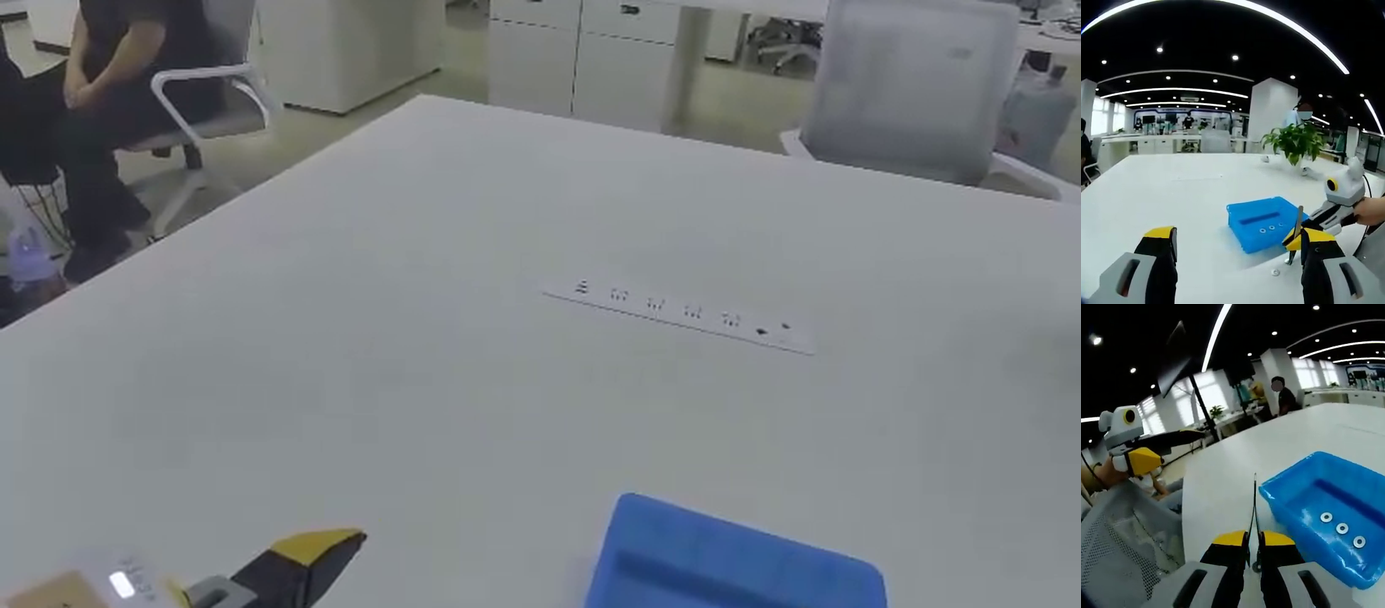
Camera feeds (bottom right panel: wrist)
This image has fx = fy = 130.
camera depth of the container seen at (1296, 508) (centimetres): 16.3
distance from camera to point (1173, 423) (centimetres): 382.5
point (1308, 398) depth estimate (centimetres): 266.8
